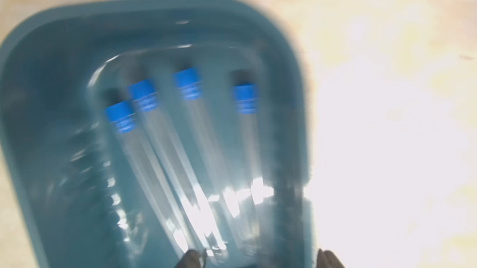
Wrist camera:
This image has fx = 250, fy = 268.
In the wrist view, how should the gripper be shifted to sit in line with the teal tub seen at [26, 114]? A rough figure will do. Answer in a sentence. Answer: I'd say 123 millimeters to the left and 30 millimeters up.
Going 42 millimeters along the direction the fingers point: short of the teal tub seen at [26, 114] still? Answer: Yes.
